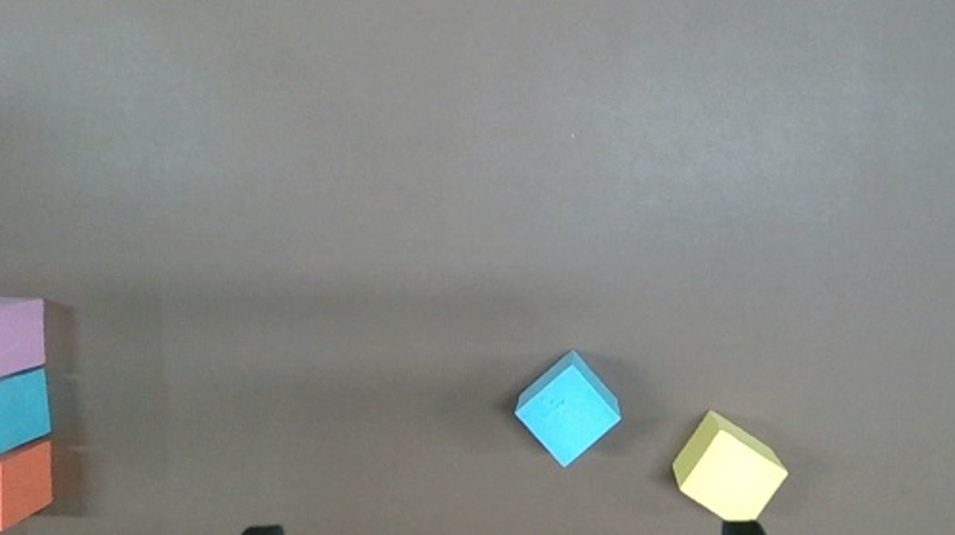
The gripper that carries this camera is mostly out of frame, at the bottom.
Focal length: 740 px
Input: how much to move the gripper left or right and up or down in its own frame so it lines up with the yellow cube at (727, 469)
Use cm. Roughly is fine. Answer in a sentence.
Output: It's 15 cm to the right and 15 cm down in the gripper's frame.
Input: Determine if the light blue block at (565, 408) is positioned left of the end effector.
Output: No
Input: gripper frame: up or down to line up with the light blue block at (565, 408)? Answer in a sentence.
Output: Shift down.
